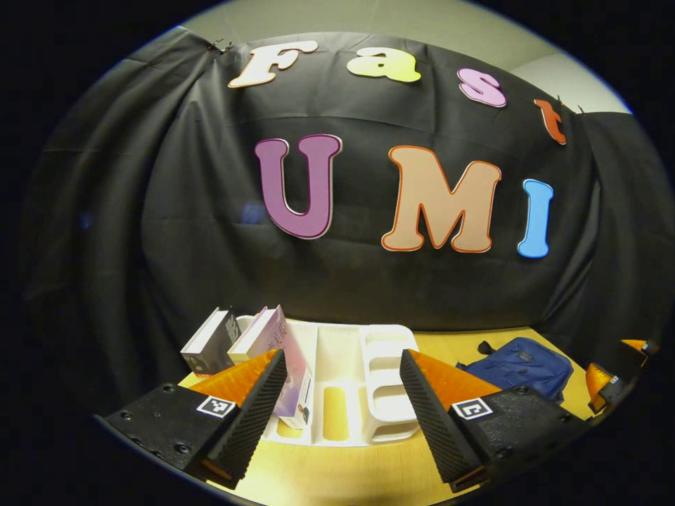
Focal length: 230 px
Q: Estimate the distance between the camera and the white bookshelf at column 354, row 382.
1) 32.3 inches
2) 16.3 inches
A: 2
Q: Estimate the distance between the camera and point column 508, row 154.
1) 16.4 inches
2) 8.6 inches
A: 1
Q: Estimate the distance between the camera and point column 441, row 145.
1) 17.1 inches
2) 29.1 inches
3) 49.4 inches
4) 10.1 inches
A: 1
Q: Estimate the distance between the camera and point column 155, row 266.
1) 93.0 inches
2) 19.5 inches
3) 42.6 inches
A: 2
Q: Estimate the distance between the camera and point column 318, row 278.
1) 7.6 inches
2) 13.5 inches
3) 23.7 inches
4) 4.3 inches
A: 3
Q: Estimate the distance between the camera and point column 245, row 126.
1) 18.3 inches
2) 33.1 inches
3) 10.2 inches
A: 1
